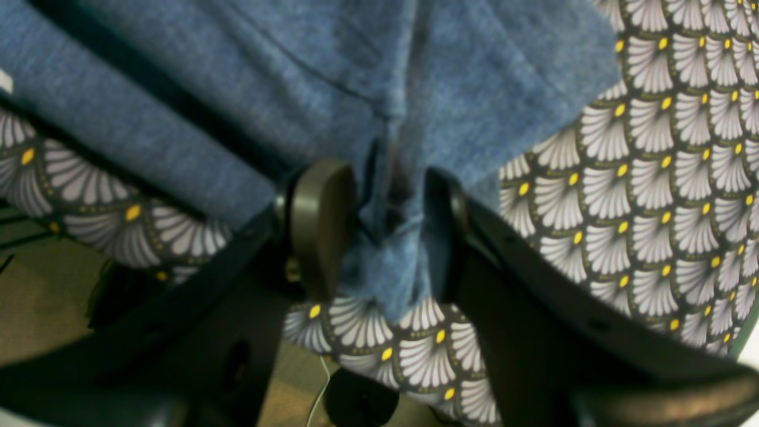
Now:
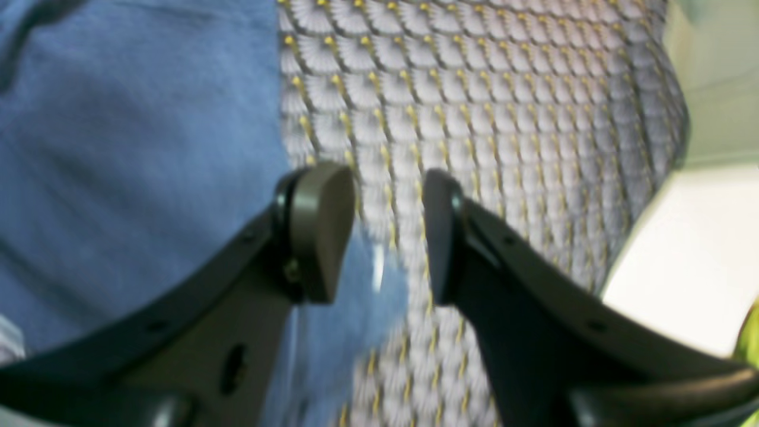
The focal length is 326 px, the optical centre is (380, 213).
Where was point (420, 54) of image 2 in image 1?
out of view
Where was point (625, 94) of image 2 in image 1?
out of view
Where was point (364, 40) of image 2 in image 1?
out of view
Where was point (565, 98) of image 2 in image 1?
out of view
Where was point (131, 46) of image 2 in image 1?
out of view
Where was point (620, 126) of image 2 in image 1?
out of view
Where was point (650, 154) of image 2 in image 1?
out of view
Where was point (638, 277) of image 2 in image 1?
out of view
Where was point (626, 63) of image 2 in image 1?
out of view
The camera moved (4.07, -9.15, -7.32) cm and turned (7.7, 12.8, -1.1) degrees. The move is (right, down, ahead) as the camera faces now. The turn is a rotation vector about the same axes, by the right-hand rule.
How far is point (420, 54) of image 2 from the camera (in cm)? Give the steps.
In image 1: out of view, so can't triangulate
Depth ~ 25.3 cm
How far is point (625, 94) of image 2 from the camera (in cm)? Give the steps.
In image 1: out of view, so can't triangulate
Depth ~ 34.4 cm
